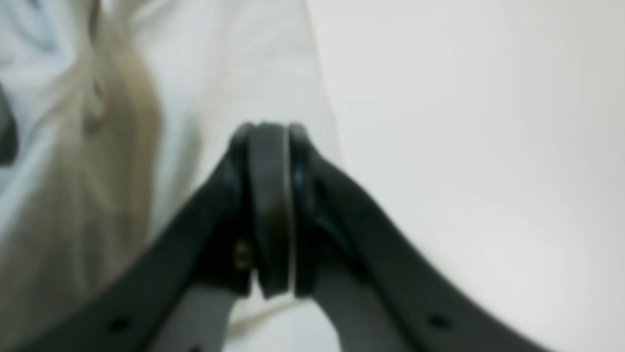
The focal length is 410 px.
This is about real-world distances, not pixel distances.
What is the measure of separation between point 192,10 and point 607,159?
18.4 cm

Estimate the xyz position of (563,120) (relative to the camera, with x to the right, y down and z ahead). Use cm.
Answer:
(10.3, -2.3, 17.8)

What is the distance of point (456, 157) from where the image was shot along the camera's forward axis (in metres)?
0.172

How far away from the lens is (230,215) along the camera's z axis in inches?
3.43

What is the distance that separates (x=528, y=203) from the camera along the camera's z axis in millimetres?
174

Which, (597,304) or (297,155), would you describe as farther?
(597,304)

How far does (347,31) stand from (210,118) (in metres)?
0.068

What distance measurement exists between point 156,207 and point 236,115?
0.050 metres

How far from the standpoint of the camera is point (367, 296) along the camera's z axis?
2.73 inches

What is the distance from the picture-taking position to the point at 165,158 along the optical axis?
165mm

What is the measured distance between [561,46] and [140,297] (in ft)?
0.626

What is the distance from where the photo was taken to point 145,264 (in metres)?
0.068

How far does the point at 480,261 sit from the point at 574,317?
4.6 centimetres

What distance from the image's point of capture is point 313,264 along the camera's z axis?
0.313 feet

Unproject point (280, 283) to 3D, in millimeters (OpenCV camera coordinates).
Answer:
(-8, 25, 96)

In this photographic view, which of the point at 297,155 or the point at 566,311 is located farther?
the point at 566,311

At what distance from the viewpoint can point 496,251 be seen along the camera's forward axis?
0.563 ft

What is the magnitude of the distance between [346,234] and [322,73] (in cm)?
10.8

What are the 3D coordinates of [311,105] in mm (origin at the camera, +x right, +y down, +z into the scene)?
(-1, -29, 171)

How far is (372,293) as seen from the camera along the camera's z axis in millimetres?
67

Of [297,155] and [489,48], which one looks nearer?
[297,155]
